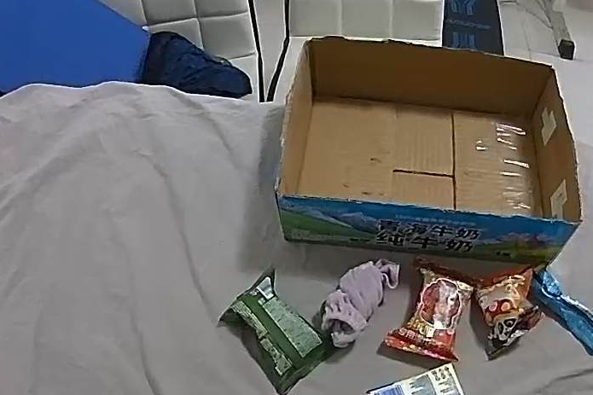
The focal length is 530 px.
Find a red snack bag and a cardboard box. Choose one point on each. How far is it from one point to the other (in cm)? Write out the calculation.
Red snack bag: pixel (431, 329), depth ≈ 48.6 cm
Cardboard box: pixel (407, 148), depth ≈ 58.9 cm
Gap in the image plane ≈ 19.5 cm
Depth gap = 58.9 - 48.6 = 10.3 cm
Distance = sqrt(gap in the image plane^2 + depth gap^2) = sqrt(19.5^2 + 10.3^2) = 22.1 cm
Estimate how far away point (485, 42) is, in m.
1.396
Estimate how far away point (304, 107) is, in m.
0.556
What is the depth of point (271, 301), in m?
0.492
